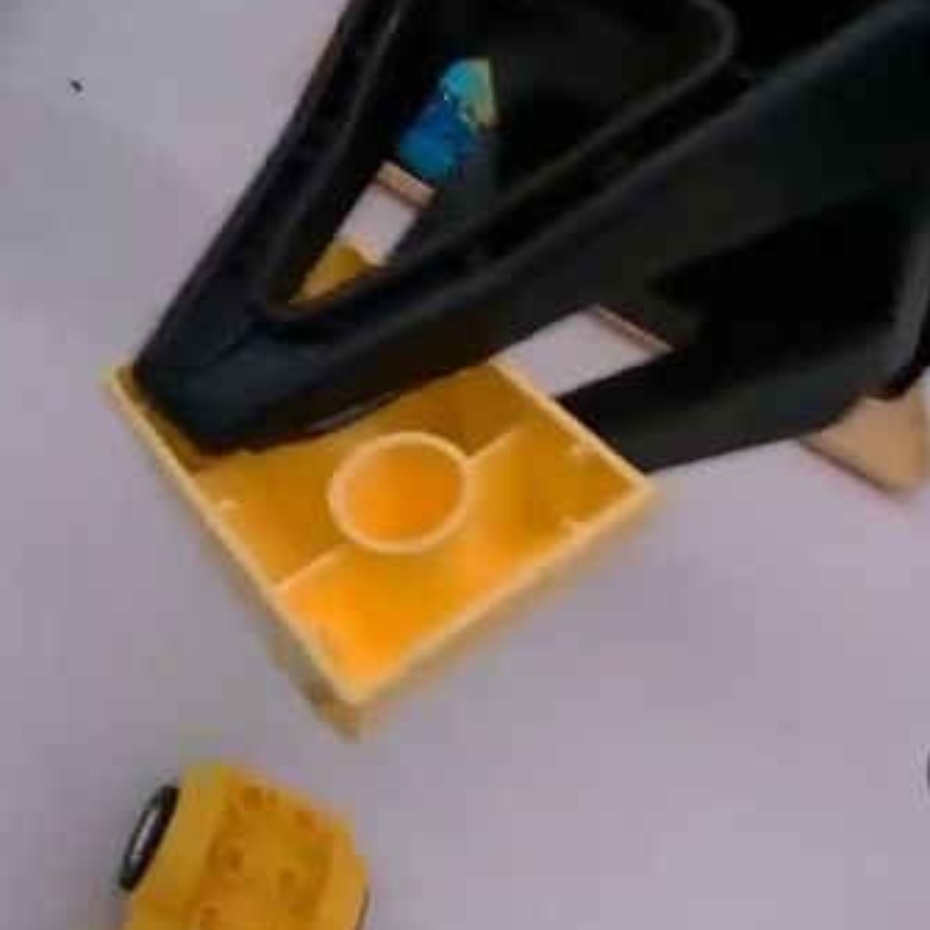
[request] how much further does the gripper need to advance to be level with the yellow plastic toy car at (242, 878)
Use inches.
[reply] 4.7 in
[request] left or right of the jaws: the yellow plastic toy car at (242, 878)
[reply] Left
